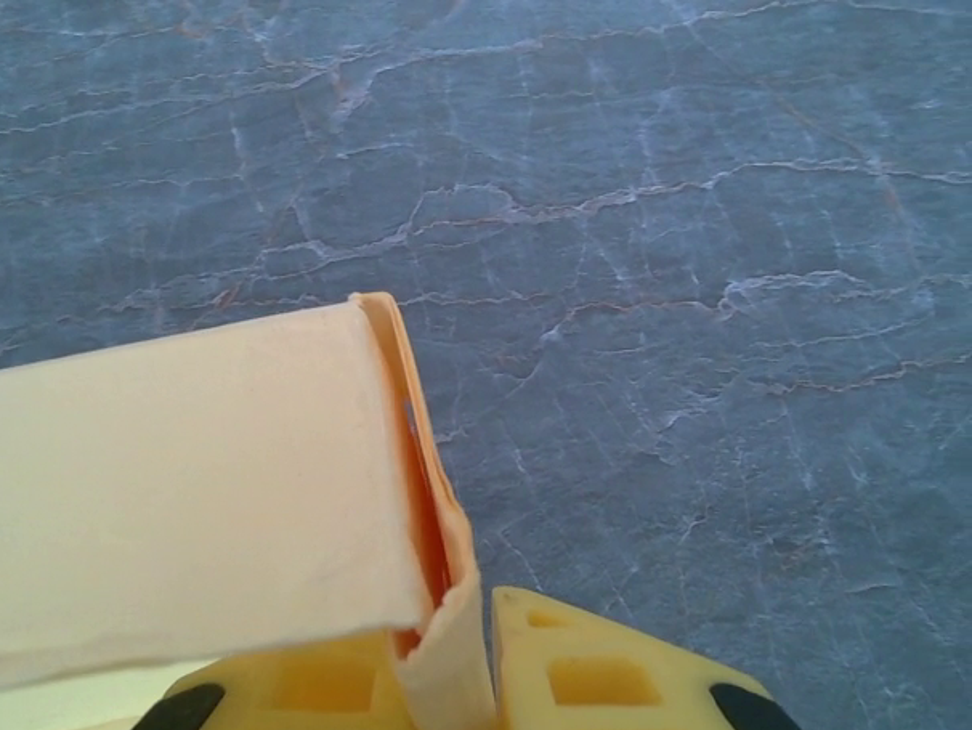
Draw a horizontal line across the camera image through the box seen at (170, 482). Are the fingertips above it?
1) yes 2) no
2) no
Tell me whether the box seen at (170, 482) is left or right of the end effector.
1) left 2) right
1) left
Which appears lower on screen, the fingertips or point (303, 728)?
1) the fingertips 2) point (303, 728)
2) point (303, 728)
